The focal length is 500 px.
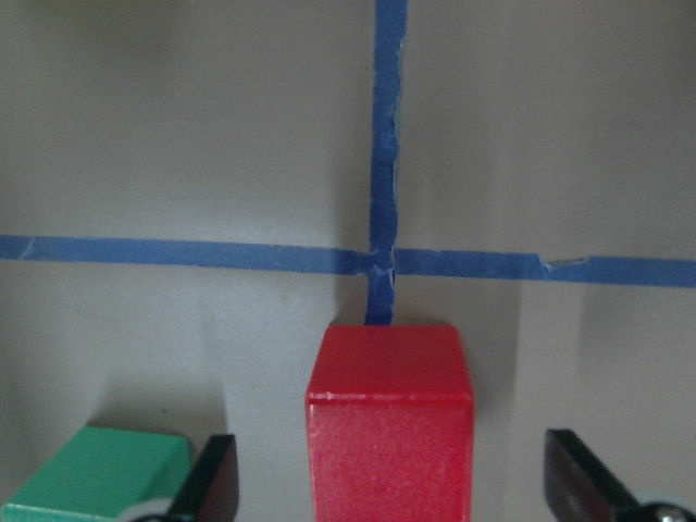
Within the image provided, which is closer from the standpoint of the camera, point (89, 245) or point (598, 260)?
point (598, 260)

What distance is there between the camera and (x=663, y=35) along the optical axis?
15.0cm

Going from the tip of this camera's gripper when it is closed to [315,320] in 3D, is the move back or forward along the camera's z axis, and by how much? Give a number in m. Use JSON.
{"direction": "forward", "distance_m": 0.032}

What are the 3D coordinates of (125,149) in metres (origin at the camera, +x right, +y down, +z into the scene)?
(-0.082, -0.039, 0.180)

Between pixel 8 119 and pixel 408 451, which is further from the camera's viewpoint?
pixel 8 119

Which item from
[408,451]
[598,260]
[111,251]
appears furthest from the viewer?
[111,251]

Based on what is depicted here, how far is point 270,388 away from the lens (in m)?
0.203

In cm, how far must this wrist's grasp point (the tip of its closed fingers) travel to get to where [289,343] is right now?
5.8

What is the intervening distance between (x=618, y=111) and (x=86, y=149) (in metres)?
0.182

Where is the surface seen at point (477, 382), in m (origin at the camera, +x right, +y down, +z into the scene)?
(0.047, 0.047, 0.191)

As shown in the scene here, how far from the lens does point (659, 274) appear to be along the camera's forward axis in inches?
6.74

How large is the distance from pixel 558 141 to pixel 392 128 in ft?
0.177

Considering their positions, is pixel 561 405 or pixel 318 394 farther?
pixel 561 405

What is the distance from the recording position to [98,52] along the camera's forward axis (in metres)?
0.171

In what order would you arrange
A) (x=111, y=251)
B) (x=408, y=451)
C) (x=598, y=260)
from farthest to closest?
(x=111, y=251) > (x=598, y=260) > (x=408, y=451)

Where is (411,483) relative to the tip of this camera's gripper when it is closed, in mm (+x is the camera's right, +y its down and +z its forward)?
(6, 7, -11)

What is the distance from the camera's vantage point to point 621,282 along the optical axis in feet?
0.569

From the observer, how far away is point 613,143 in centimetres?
16.1

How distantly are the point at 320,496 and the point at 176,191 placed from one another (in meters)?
0.115

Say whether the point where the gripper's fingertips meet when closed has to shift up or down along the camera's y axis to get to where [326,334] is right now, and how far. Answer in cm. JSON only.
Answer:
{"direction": "up", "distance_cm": 3.2}

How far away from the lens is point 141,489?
0.603 ft

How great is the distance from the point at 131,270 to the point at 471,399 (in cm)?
13.5

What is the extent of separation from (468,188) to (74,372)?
177 mm

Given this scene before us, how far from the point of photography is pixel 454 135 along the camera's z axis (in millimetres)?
166

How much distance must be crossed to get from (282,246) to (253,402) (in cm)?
6.9

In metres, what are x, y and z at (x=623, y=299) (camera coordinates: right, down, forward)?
(0.094, 0.015, 0.175)

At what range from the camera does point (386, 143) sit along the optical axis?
16.9 cm
